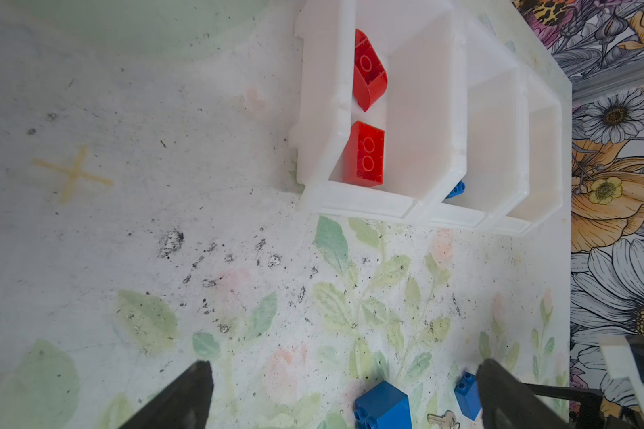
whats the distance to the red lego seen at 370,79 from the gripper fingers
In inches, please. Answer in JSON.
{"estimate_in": 9.5}
